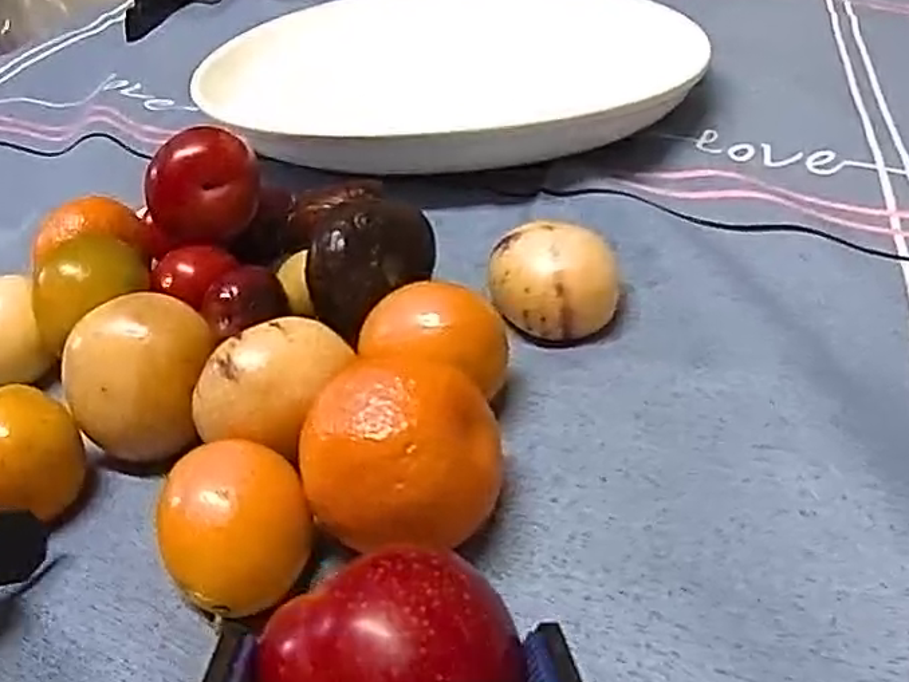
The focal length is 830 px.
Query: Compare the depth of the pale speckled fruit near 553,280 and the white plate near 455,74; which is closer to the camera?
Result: Of the two, the pale speckled fruit near 553,280 and the white plate near 455,74, the one nearest the camera is the pale speckled fruit.
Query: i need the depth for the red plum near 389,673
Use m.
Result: The camera is separated from the red plum near 389,673 by 0.105 m.
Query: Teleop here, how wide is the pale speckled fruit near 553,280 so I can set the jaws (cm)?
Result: For the pale speckled fruit near 553,280, the width is 4.1 cm.
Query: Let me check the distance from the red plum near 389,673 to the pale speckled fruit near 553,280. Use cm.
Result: The vector from the red plum near 389,673 to the pale speckled fruit near 553,280 has a length of 15.3 cm.
